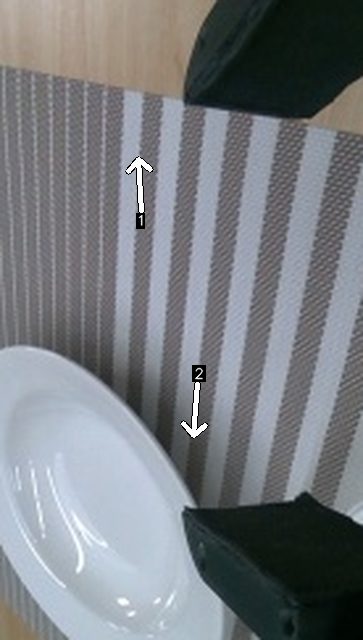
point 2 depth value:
11.3 in
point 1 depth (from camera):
10.2 in
